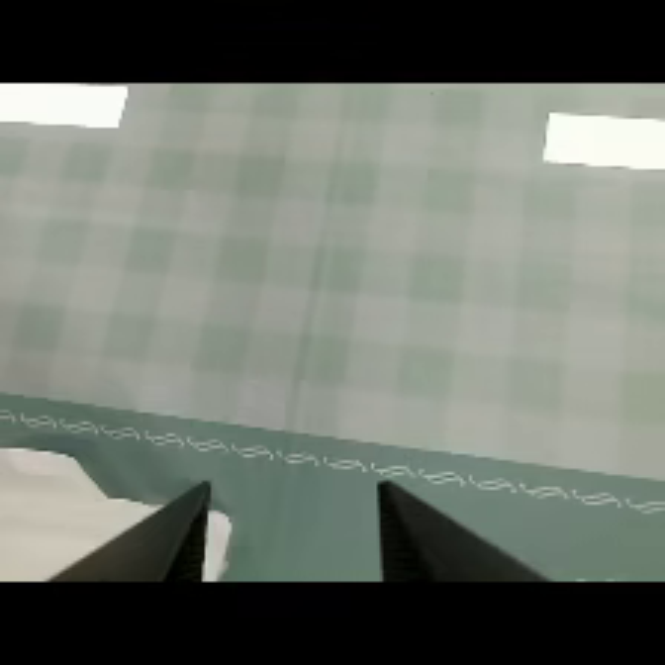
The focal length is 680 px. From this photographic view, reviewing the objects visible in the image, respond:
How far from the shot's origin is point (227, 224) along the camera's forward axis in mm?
573

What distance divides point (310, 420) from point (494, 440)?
0.443ft

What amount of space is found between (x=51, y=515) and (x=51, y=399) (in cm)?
9.3

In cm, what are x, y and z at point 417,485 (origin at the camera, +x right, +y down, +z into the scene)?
(9.3, 8.4, 49.1)

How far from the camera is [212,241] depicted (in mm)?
569

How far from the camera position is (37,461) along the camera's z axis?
527 mm

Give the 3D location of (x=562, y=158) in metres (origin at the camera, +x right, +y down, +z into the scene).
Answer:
(0.219, -0.169, 0.546)

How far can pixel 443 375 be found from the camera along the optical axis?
0.51 m

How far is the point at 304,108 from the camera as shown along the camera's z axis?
0.59m

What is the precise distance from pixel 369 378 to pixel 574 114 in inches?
10.92

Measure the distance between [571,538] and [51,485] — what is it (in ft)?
1.24

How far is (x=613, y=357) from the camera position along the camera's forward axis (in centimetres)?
49.6

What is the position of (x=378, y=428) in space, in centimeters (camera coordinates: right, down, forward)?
(6.7, 4.4, 50.6)

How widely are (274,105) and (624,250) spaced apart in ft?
1.03

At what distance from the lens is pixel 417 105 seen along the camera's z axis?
0.58 m

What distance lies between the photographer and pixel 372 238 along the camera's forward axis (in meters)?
0.55

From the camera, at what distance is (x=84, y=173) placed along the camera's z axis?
605 mm

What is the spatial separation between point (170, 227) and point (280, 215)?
0.09 m
